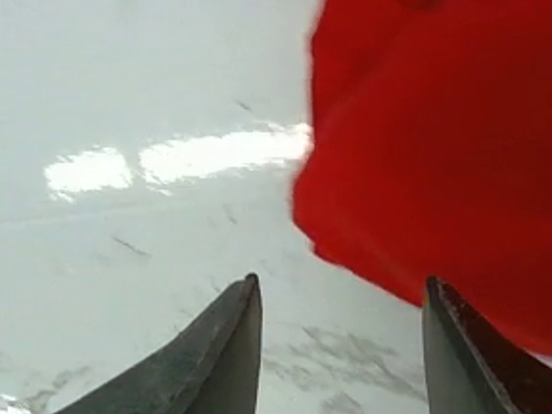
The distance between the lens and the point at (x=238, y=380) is 0.122 m.
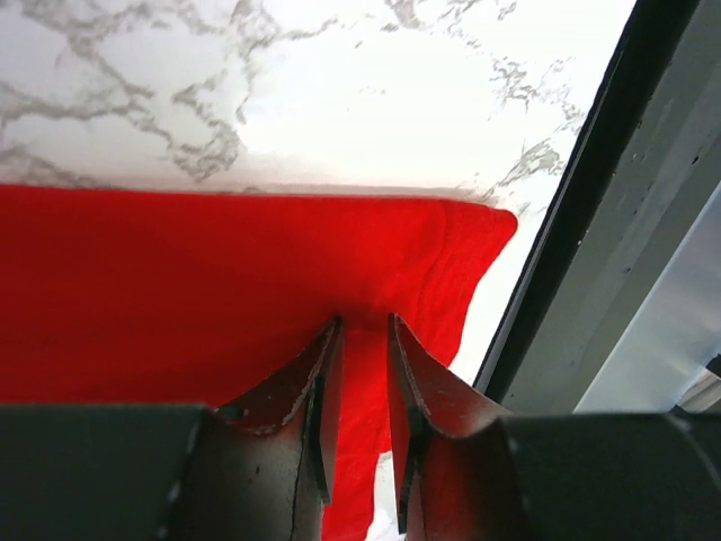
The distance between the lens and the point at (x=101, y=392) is 0.110 m.
